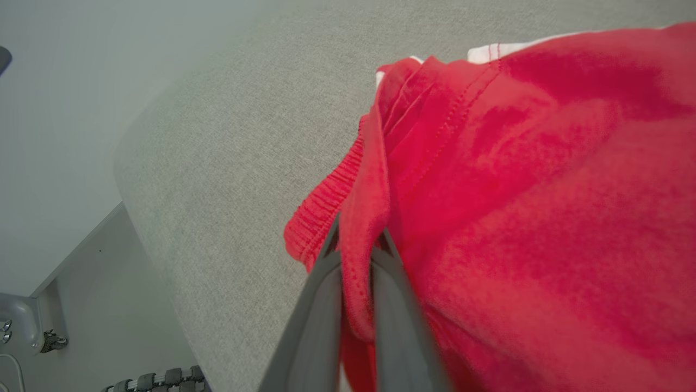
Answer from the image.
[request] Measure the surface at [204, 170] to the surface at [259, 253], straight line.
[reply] About 11.8 centimetres, straight-line.
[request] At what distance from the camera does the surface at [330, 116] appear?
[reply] Somewhere near 21.2 centimetres.
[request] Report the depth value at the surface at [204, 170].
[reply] Approximately 24.9 centimetres.
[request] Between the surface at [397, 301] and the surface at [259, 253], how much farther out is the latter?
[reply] My estimate is 11.5 centimetres.
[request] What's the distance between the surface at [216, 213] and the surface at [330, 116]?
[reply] Around 12.1 centimetres.
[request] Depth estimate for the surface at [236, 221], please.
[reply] Somewhere near 20.2 centimetres.
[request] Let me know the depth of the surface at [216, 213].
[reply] About 21.7 centimetres from the camera.
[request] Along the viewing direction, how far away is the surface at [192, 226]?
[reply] Its depth is about 22.5 centimetres.
